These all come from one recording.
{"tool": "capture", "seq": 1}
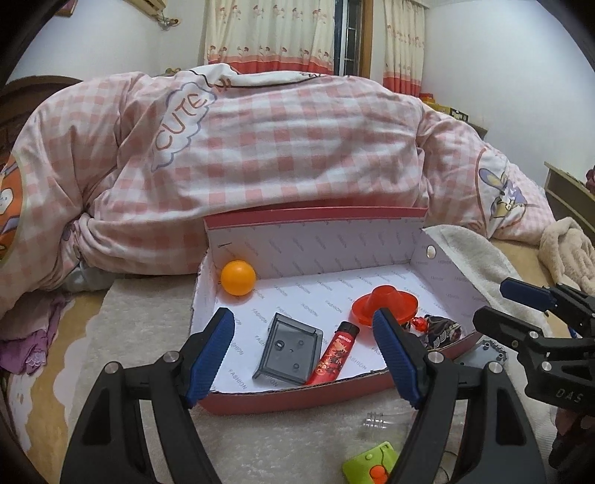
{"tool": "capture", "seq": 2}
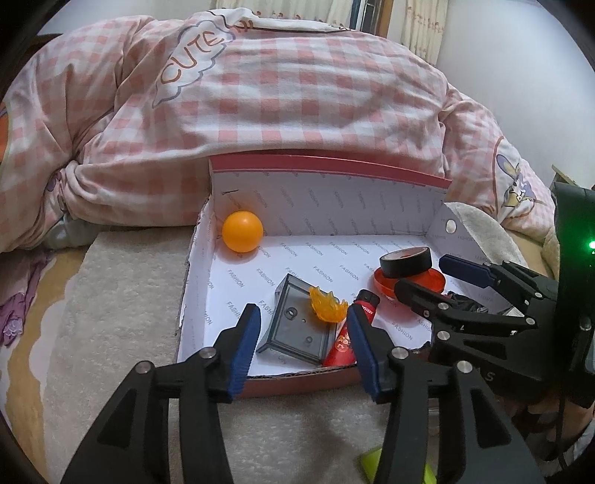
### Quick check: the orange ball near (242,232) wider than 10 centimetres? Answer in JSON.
{"result": false}

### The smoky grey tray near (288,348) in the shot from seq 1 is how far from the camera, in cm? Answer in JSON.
{"result_cm": 18.7}

